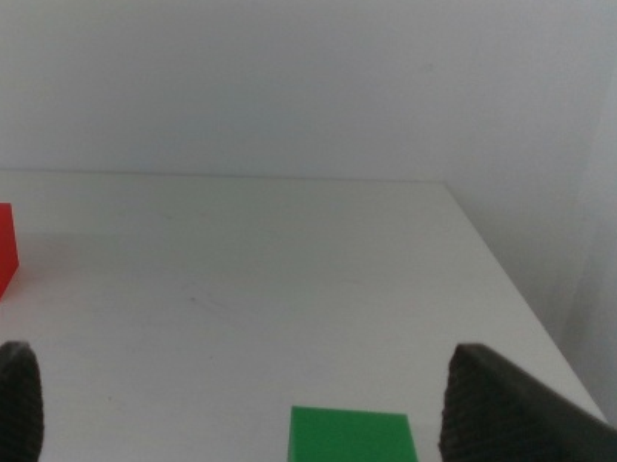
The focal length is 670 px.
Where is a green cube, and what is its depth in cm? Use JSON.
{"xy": [347, 443], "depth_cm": 28.2}
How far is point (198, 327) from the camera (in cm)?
44.2
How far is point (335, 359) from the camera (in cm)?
41.9
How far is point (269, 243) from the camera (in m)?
0.552
